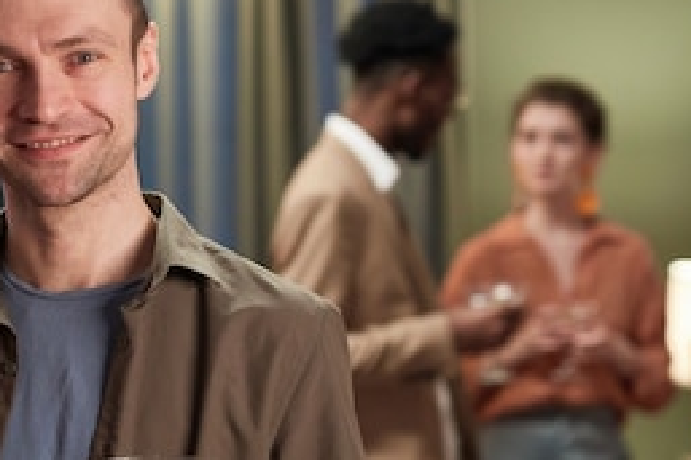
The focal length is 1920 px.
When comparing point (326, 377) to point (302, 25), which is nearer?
point (326, 377)

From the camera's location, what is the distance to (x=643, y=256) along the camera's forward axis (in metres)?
3.49

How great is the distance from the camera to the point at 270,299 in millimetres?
1440

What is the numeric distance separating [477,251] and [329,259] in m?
0.54

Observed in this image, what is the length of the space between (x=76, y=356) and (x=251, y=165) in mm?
1538

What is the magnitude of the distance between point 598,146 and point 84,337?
7.02 ft

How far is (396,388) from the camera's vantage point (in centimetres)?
308

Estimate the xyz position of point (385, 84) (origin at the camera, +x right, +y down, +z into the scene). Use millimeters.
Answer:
(65, -237, 3166)

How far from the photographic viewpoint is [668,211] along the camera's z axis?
4530 mm

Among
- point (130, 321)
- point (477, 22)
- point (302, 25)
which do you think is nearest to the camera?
point (130, 321)

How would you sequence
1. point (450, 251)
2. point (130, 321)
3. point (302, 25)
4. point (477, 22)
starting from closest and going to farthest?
point (130, 321), point (302, 25), point (450, 251), point (477, 22)

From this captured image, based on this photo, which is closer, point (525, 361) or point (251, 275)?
point (251, 275)

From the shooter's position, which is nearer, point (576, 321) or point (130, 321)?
point (130, 321)

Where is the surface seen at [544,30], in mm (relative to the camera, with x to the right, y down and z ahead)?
(454, -454, 4457)

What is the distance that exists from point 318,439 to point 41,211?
10.6 inches

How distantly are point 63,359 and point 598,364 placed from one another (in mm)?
2039

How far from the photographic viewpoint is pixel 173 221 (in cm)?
146

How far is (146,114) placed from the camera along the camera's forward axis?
7.62 ft

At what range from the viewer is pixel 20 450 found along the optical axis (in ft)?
4.60

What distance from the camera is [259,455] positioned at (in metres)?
1.41

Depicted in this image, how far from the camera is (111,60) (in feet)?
4.54

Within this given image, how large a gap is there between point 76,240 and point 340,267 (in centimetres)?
159

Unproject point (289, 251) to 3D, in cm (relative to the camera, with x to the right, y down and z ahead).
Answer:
(-9, 3, 300)
